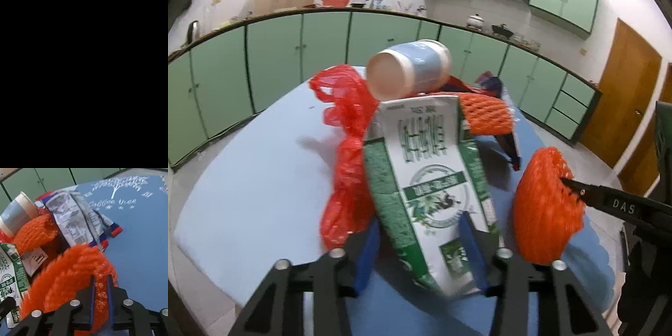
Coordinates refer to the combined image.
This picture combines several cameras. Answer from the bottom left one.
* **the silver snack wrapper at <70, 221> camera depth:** 16.7 cm.
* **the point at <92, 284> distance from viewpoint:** 10.2 cm.
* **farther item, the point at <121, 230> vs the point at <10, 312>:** The point at <121, 230>.
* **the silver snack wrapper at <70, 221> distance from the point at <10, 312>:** 16.7 cm.
